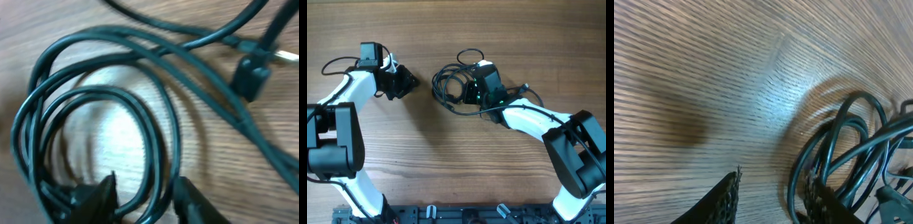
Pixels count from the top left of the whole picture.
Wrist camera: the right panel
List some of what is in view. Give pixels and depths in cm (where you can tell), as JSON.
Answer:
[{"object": "cables", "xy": [849, 134]}, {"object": "table", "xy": [668, 74], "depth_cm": 8.4}]

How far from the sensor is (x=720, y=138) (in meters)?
0.108

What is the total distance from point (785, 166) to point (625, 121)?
0.103 metres

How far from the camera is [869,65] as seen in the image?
0.165 meters

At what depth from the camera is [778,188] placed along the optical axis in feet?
0.497

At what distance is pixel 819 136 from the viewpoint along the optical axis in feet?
0.502

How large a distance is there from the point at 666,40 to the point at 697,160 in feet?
0.191

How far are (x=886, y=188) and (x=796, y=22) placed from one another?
20.4cm

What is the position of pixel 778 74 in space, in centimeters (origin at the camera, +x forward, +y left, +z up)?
(11.5, -0.9, 2.1)

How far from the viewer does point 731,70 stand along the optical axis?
3.86 inches

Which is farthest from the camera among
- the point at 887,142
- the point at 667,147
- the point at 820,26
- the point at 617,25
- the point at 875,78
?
the point at 875,78

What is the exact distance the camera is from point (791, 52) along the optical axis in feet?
0.375

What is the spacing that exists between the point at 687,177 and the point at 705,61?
0.059 meters

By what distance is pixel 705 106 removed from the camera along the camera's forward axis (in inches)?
3.82

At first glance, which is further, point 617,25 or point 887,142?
point 887,142

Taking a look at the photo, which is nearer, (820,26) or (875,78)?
(820,26)

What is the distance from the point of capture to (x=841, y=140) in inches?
7.10

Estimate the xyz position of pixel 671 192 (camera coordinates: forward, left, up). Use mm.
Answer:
(103, 46, -41)
